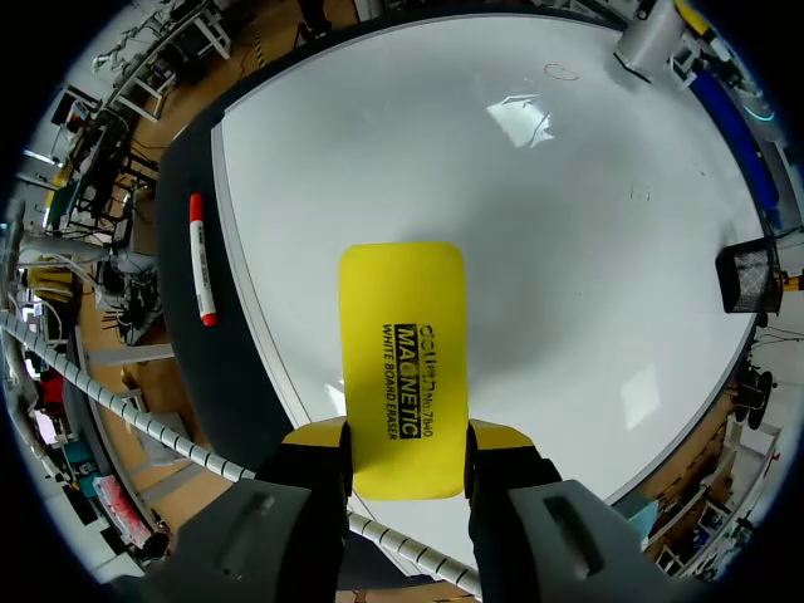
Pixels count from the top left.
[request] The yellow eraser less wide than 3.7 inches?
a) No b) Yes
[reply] b
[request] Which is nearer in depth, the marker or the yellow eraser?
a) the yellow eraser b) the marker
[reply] a
